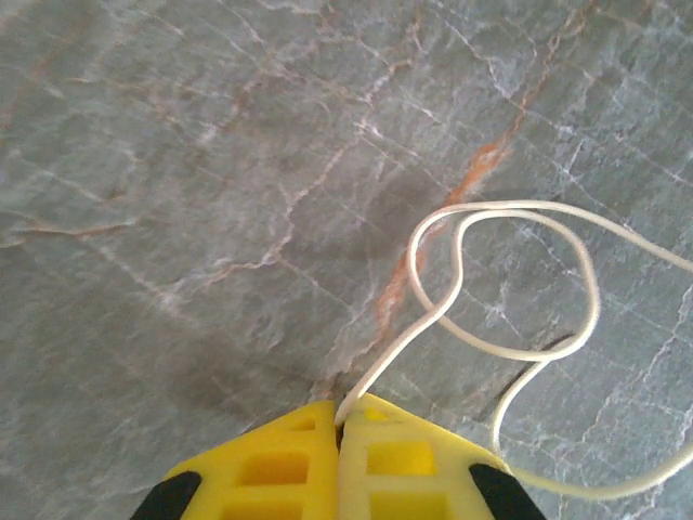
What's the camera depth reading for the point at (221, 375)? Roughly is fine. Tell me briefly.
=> Somewhere near 0.10m.
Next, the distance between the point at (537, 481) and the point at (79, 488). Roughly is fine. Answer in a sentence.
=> The distance is about 0.11m.
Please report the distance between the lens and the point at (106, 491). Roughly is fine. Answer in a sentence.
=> I'd say 0.10m.
